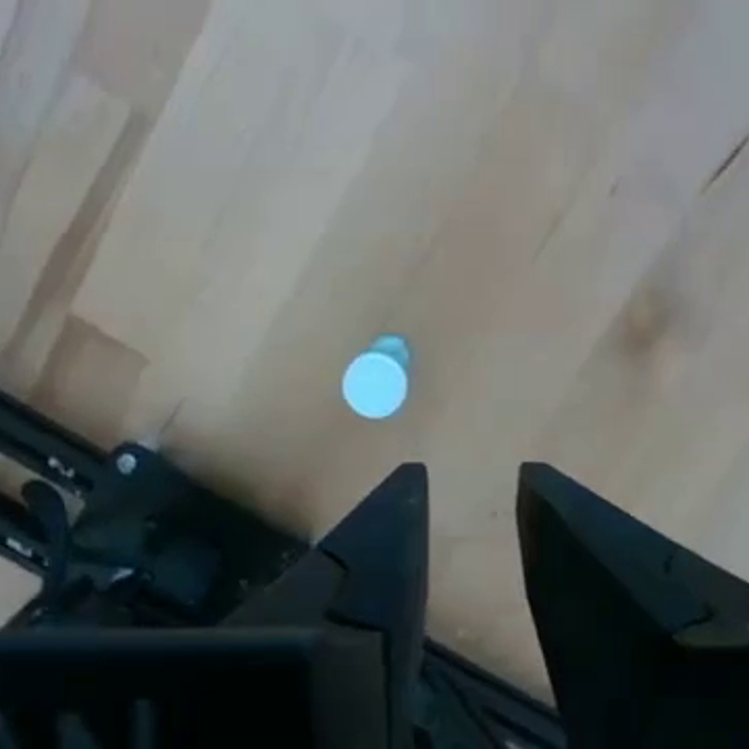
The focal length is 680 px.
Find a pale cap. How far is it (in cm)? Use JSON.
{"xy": [379, 385], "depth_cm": 28.1}
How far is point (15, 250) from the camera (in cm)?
33.6
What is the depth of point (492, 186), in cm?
31.4
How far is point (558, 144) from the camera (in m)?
0.308
